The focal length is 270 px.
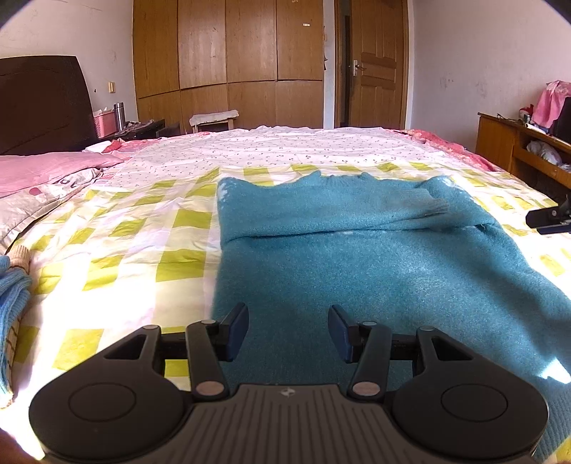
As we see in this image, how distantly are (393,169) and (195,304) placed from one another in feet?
1.897

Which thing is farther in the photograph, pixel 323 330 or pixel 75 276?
pixel 75 276

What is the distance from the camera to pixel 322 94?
2.084 m

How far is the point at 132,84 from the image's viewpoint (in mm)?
1710

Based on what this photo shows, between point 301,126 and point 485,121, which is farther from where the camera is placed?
point 301,126

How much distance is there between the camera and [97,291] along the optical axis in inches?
9.88

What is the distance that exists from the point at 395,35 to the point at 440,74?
72.0cm

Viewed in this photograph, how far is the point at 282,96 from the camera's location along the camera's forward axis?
80.13 inches

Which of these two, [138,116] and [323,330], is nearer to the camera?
[323,330]

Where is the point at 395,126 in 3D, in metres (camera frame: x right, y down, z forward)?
(1.304, -1.481, 2.795)

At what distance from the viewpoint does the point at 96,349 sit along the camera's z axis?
194 mm

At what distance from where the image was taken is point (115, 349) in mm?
72

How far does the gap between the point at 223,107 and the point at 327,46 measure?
4.480 ft

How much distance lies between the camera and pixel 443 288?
0.799 feet

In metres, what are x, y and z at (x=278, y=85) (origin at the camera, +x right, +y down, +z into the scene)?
(-0.073, -1.396, 1.976)

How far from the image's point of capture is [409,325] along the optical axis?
208 mm

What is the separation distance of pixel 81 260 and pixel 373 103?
9.944 feet

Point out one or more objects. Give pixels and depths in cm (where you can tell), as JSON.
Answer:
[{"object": "yellow-and-white checked sheet", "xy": [135, 242], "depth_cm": 32.3}, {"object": "wardrobe", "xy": [228, 56], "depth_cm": 175.9}, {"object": "teal knitted sweater", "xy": [357, 250], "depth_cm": 29.6}, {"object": "door", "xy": [378, 64], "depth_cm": 227.0}, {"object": "wooden desk", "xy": [517, 149]}, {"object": "dark headboard", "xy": [39, 103]}]
